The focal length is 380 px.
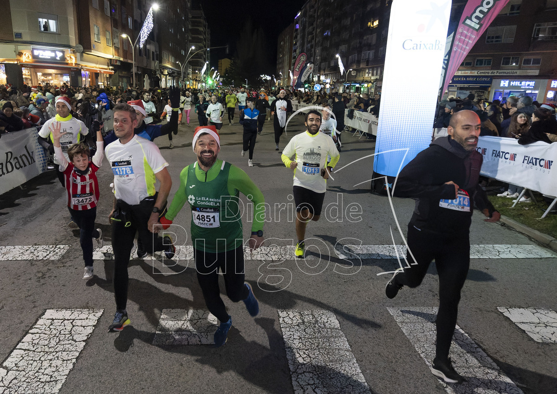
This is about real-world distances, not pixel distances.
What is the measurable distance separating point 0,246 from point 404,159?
26.7 ft

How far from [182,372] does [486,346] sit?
2.91 meters

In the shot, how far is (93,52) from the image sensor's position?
133 ft

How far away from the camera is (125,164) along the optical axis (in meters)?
3.88

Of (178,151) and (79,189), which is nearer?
(79,189)

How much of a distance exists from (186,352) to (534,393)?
2990mm

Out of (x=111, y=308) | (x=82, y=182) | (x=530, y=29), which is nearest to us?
(x=111, y=308)

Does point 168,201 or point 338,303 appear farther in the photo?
point 168,201

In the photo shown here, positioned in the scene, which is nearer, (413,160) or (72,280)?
(413,160)

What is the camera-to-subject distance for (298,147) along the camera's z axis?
5.78 meters

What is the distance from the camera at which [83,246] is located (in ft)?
15.9

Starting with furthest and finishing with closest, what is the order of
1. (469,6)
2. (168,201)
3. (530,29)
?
(530,29) > (469,6) > (168,201)

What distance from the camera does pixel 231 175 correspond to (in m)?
3.38

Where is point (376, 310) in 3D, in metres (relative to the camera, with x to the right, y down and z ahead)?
(1.12, 1.30, 4.33)

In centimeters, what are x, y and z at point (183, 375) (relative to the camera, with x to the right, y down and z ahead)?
(-81, 151, 320)

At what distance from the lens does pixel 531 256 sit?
6.11 m

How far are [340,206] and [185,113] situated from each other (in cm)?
1808

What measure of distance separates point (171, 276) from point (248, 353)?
1.95 metres

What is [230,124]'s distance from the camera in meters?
26.2

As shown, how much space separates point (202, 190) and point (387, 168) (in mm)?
6804

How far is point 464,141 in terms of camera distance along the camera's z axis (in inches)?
129

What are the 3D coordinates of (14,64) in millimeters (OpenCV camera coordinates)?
(-23251, -11717, 33312)

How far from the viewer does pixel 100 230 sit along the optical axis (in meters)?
6.16
